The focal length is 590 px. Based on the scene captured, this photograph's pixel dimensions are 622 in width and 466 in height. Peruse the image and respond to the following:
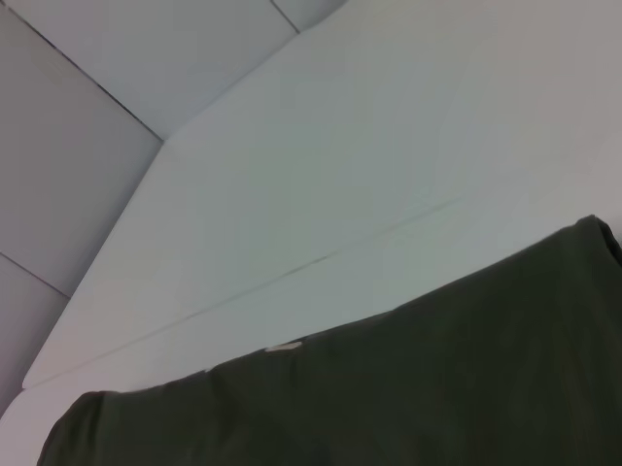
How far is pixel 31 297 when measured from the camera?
0.929 metres

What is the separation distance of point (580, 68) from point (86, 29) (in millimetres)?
901

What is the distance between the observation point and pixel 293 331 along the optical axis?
1.405 ft

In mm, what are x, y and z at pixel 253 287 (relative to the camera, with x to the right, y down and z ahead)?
(-56, 47, 517)

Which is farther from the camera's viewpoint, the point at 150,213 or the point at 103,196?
the point at 103,196

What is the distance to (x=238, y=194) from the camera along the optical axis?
27.50 inches

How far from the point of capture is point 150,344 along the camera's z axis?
60.0 centimetres

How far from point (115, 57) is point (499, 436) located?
1009 mm

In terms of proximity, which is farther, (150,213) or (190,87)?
(190,87)

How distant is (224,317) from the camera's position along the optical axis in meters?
0.518

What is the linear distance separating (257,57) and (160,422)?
70.4 centimetres

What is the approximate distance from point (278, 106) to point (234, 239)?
262mm

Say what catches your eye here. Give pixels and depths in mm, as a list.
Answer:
- navy green shirt [409, 387]: 315 mm
- small pale tag [283, 347]: 424 mm
- bench [320, 194]: 541 mm

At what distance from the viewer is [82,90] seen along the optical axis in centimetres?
109.5

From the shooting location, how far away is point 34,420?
0.702 m

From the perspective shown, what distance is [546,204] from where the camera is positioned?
33.0 cm

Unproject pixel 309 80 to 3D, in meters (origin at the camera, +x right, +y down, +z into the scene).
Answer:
(-0.009, -0.207, 0.787)

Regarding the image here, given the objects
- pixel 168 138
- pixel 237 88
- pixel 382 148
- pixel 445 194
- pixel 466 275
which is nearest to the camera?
pixel 466 275
